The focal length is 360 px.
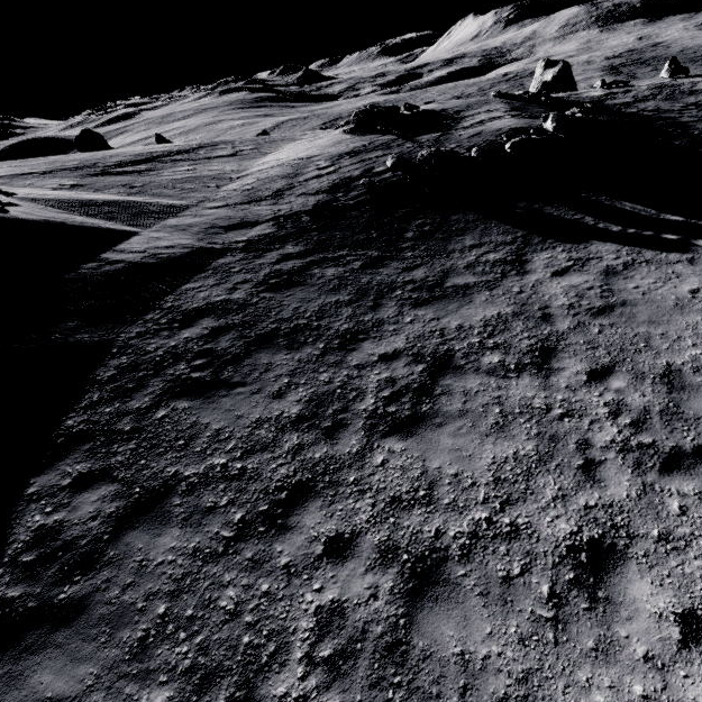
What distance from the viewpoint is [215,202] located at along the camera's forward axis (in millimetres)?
16731

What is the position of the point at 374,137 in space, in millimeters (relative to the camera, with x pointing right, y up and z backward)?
(1309, 11974, -20237)

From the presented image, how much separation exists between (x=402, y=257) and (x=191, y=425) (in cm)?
815

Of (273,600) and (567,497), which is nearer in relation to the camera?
(273,600)

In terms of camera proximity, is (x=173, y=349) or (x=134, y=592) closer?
(x=134, y=592)

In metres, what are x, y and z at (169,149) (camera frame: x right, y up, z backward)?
(-13.57, 14.99, -26.76)

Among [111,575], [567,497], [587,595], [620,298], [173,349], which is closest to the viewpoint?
[587,595]

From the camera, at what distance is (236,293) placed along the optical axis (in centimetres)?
1009

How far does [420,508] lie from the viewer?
526 centimetres

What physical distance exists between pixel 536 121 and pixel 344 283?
1559 centimetres

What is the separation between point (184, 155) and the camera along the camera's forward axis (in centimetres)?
2437

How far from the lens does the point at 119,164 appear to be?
77.2ft

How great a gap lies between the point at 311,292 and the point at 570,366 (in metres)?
6.49

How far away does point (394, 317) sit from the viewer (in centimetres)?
914

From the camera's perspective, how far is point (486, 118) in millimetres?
19605

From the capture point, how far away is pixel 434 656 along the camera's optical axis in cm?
395

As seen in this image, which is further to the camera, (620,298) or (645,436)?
(620,298)

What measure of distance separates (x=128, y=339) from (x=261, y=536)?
6043 mm

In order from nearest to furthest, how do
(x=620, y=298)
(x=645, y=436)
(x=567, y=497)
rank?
(x=567, y=497) < (x=645, y=436) < (x=620, y=298)

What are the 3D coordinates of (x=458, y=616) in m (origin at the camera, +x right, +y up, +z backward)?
(1.27, -3.12, -4.22)

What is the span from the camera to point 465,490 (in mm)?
5426

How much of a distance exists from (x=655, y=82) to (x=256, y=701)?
135 ft

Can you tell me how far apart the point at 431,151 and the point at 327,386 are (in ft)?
42.1
